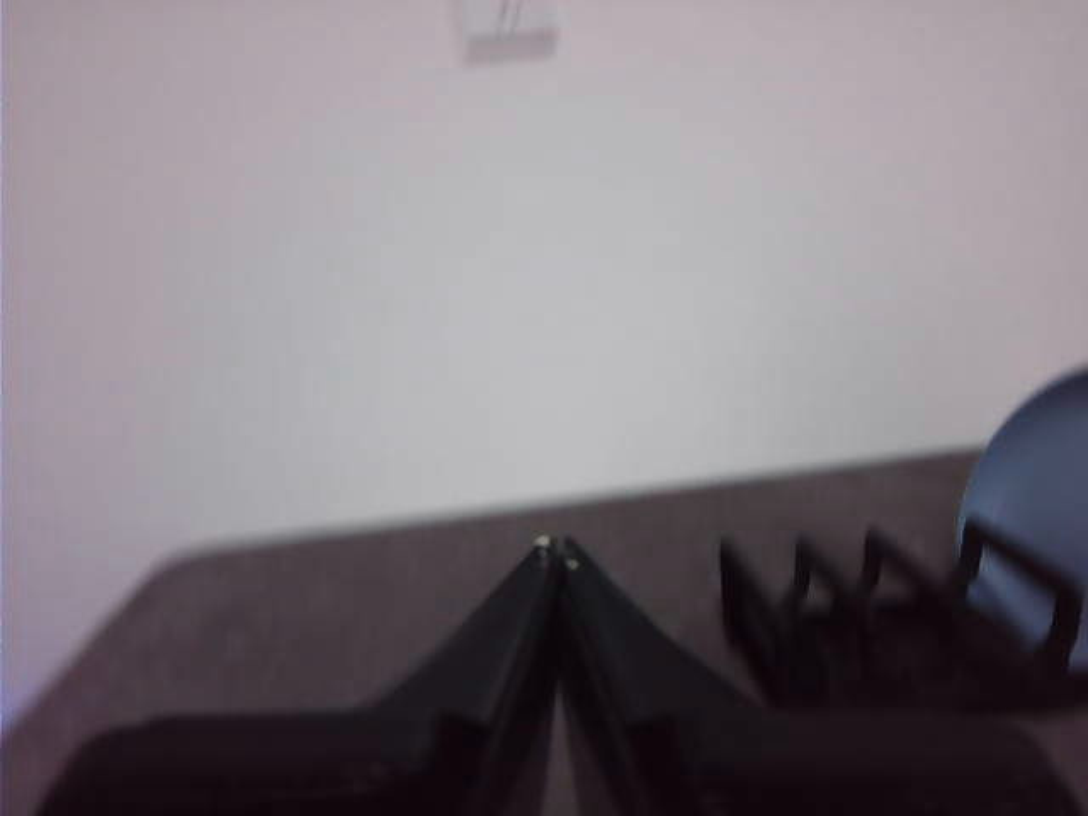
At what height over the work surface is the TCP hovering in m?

I'd estimate 0.280 m.

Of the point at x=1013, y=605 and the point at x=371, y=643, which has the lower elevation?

It's the point at x=371, y=643.

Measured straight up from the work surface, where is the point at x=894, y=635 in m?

Its height is 0.017 m.

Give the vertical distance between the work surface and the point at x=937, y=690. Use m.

Its height is 0.025 m.

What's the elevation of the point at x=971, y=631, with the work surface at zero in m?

It's 0.036 m up.

